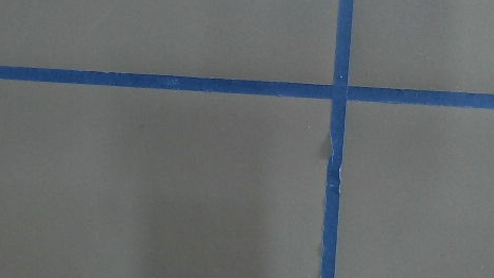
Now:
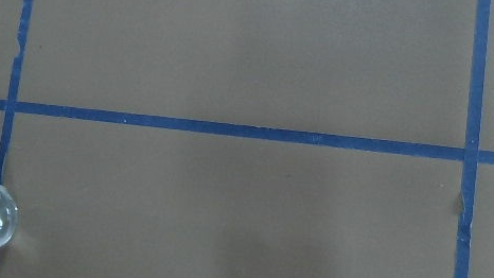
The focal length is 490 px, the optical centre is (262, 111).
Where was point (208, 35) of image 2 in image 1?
out of view
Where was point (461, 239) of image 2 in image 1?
[330, 185]
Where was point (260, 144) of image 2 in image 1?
[109, 92]
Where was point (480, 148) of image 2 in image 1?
[350, 83]
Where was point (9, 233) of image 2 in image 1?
out of view
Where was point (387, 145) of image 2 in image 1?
[249, 86]
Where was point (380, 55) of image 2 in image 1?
out of view
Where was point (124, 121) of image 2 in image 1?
out of view
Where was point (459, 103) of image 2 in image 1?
[326, 35]
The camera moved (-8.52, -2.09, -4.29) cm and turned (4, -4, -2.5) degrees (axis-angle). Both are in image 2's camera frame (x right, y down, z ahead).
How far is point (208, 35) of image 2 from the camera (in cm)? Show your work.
In image 1: out of view, so can't triangulate
Depth by eye ≈ 42.8 cm
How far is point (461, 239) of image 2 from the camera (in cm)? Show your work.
In image 1: (330, 185)
Lens distortion: small
Without the rotation = (330, 185) rotated by (-4, 4, 2.5) degrees = (362, 225)
Parallax in x = 362 - 461 = -99 px
Pixels from centre = 362 - 262 = 100 px
Depth = (focal length × move right - pixels from centre × move ahead) / parallax = (490 × (-8.52) - 100 × (-4.29)) / (-99) = (-4174.8 - (-429)) / (-99) = -3745.8 / (-99) = 37.8 cm
